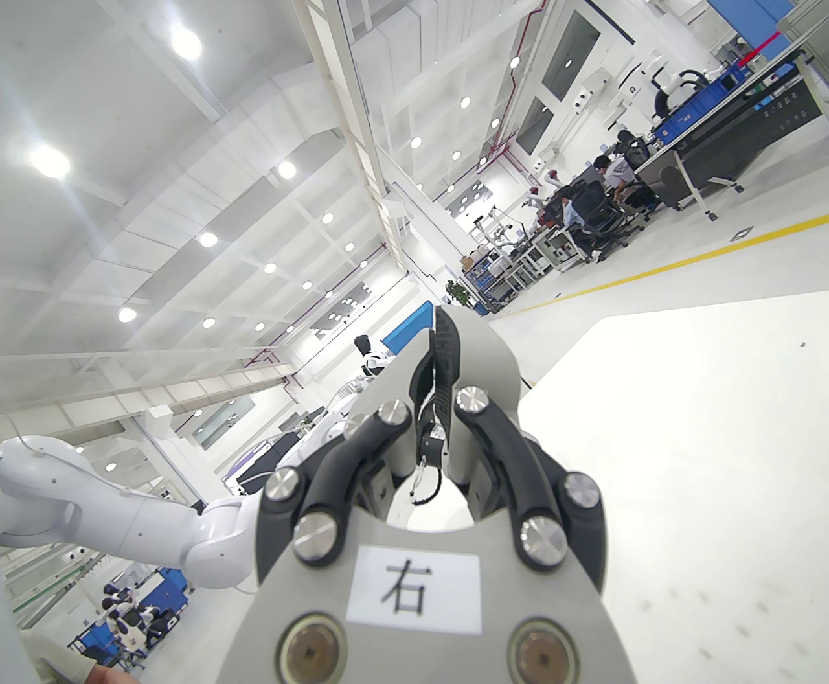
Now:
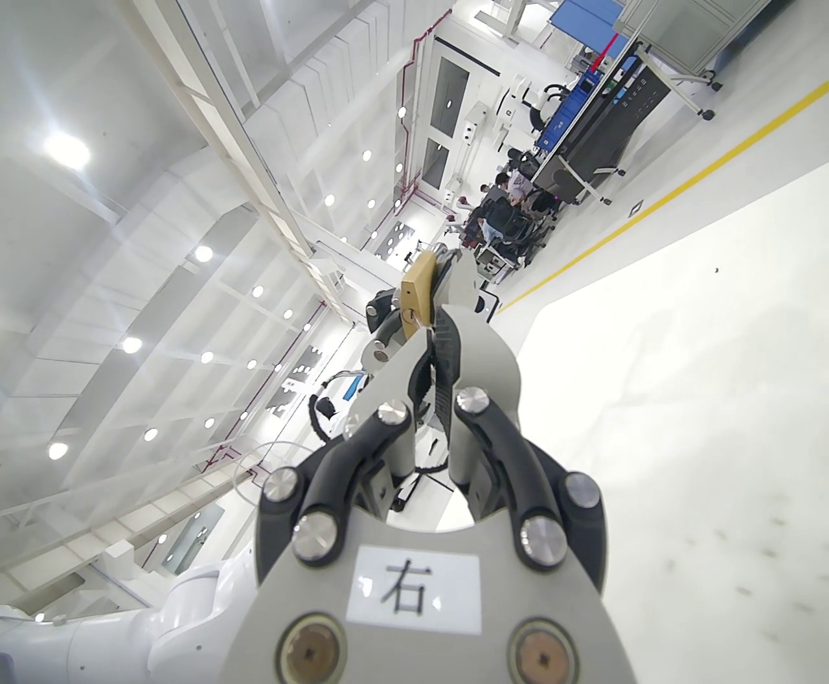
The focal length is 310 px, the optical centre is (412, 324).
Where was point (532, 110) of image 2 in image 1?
[660, 93]
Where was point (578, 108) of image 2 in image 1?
[713, 105]
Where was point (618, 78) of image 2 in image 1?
[767, 82]
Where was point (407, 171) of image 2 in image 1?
[502, 129]
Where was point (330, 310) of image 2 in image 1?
[389, 253]
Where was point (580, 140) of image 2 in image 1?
[704, 140]
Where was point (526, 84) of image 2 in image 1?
[662, 62]
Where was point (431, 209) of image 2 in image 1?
[515, 175]
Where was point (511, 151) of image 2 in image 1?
[623, 133]
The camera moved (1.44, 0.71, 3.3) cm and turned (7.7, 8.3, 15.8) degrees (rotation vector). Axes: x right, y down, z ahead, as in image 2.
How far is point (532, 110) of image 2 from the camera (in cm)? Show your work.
Match in image 1: (660, 93)
Lens distortion: too large to triangulate
Estimated depth ≈ 315.9 cm
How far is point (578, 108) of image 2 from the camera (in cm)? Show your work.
Match in image 1: (713, 105)
Lens distortion: too large to triangulate
Estimated depth ≈ 225.4 cm
